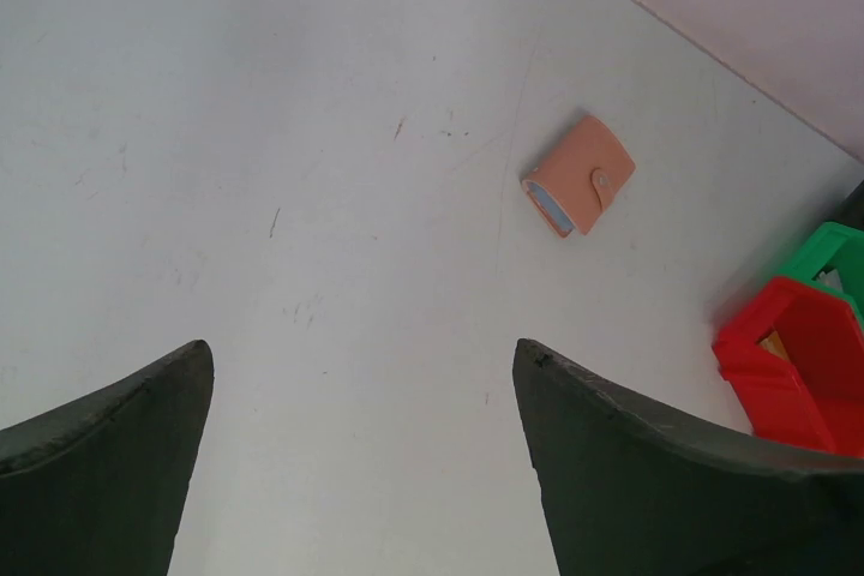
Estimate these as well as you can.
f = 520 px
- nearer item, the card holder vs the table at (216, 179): the table
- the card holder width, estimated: 0.080 m
